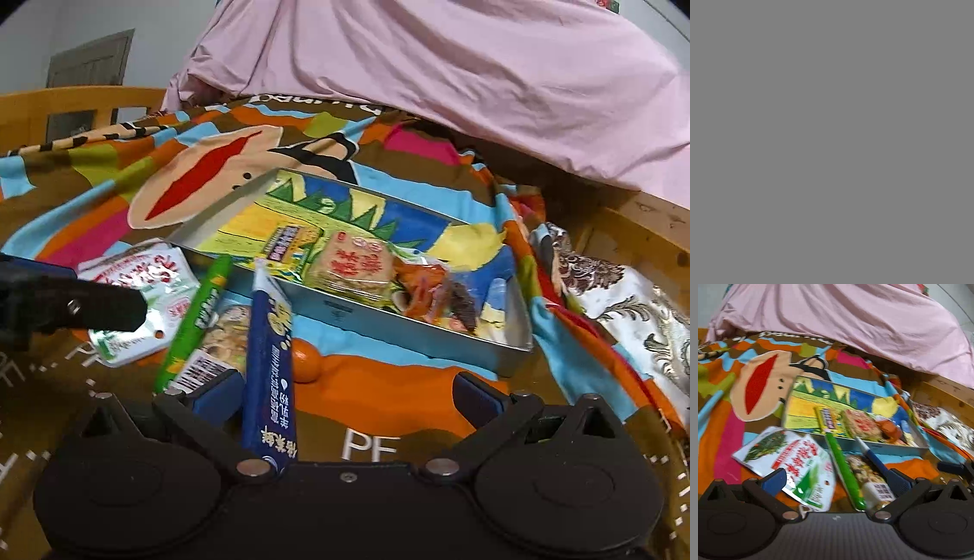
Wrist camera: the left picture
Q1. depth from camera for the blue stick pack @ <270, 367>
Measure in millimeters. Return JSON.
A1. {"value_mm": 170}

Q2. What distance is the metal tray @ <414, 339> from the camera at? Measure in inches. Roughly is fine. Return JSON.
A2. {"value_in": 10}

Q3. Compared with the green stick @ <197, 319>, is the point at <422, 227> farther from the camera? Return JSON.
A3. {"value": true}

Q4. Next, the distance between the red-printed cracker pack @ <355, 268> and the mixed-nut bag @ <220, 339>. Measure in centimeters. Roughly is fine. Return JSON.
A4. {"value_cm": 16}

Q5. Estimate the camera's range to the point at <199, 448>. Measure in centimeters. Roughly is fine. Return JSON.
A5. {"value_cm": 6}

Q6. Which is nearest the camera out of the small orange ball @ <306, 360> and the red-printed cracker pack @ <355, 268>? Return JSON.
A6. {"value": "small orange ball"}

